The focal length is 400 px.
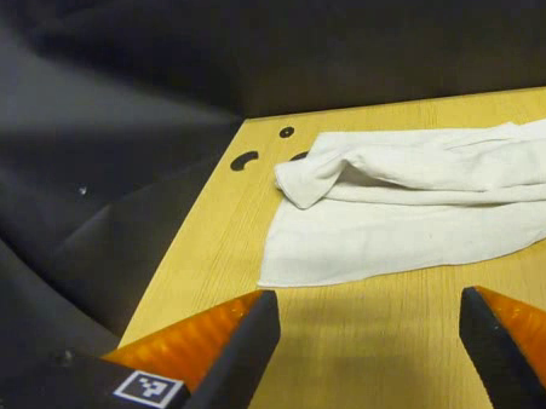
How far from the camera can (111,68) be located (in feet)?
1.68

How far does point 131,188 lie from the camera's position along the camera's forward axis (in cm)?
63.9

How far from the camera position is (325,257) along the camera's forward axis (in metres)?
0.36

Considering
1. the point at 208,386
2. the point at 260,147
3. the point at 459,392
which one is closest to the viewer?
the point at 208,386

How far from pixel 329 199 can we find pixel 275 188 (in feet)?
0.25

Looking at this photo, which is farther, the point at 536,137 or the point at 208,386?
the point at 536,137

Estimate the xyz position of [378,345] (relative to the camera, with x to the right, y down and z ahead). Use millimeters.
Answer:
(72, 125, 271)

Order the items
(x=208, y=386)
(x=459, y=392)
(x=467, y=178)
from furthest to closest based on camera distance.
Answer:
(x=467, y=178)
(x=459, y=392)
(x=208, y=386)

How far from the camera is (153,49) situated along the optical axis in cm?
47.6

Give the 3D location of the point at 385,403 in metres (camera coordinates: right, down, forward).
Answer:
(0.065, 0.163, 0.232)

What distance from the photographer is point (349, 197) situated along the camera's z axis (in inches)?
16.27

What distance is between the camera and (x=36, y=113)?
1.698 feet

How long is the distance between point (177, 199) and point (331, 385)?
473mm

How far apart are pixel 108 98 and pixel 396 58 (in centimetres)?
43.4

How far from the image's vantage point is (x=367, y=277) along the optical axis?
325 mm

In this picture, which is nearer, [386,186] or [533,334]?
[533,334]

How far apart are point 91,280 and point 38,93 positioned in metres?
0.35

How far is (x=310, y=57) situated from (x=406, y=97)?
15.0cm

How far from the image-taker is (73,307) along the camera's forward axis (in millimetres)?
608

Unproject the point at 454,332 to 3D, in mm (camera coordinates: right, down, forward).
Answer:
(126, 116, 255)

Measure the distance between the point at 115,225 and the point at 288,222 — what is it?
371 millimetres

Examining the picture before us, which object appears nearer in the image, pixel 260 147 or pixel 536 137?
pixel 536 137

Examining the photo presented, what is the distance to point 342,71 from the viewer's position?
47.0 cm
